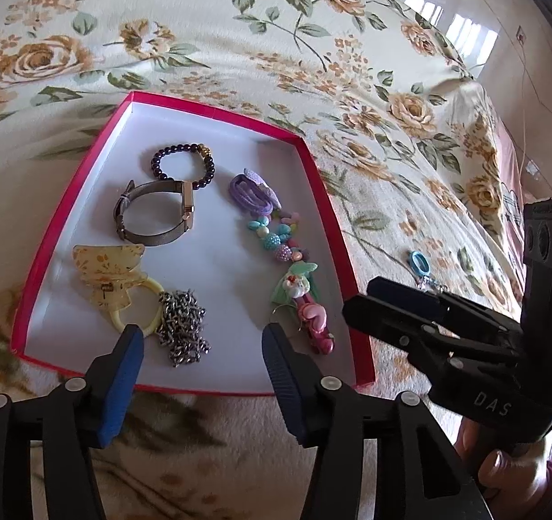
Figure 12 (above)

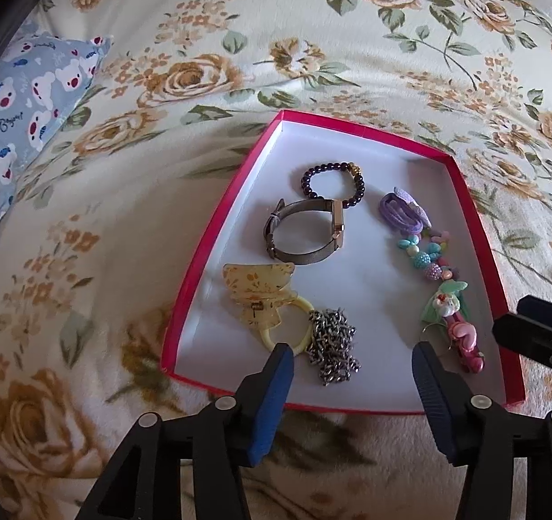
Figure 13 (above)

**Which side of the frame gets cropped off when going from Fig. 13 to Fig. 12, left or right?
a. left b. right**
a.

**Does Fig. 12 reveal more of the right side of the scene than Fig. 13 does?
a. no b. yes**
b.

